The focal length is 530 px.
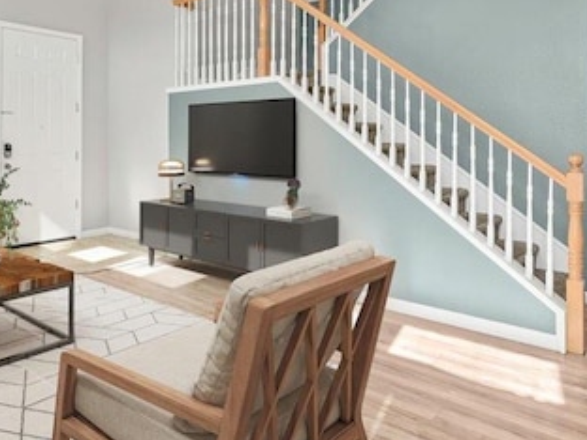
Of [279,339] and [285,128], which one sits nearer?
[279,339]

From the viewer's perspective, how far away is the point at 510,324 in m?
3.62

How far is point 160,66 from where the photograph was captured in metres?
5.88

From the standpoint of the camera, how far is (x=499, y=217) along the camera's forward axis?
4523 mm

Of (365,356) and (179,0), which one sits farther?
(179,0)

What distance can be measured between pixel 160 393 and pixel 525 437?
1727 mm

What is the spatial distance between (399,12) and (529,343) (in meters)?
3.00

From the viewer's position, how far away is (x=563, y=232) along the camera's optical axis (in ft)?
14.2

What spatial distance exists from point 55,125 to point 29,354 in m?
3.79

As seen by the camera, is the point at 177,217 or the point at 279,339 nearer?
the point at 279,339

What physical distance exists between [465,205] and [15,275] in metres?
3.30

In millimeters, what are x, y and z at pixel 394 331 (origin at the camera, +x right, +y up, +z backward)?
(616, -696, -3666)

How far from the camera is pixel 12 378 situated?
106 inches

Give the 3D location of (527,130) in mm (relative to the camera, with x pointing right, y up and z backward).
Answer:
(1788, 724, -4394)

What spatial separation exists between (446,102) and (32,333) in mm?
3125

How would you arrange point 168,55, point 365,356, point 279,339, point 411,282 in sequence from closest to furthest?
point 279,339, point 365,356, point 411,282, point 168,55

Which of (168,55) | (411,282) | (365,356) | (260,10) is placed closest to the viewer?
(365,356)

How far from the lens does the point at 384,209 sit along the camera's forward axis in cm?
415

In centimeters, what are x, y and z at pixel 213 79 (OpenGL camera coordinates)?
(-84, 147, -535)

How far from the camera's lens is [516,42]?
14.3 feet

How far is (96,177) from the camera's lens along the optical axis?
21.2 ft

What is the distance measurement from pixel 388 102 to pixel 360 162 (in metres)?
0.92

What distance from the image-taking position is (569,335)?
344 cm
